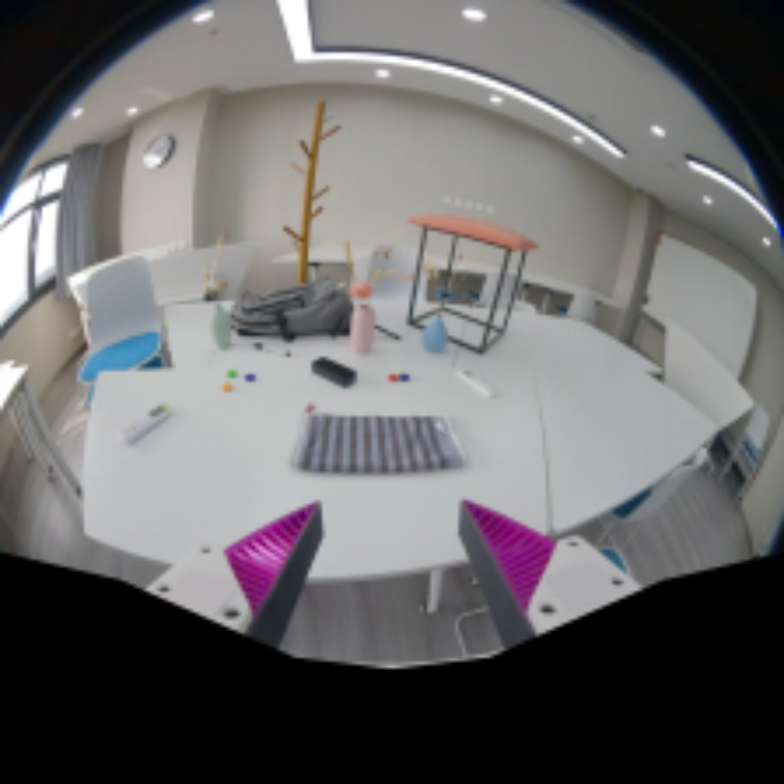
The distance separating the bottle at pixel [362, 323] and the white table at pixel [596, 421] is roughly 83.3 centimetres.
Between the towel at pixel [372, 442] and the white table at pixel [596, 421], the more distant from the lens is the white table.
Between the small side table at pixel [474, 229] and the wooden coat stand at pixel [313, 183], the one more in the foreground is the small side table.
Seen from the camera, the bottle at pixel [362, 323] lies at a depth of 93.8 centimetres.
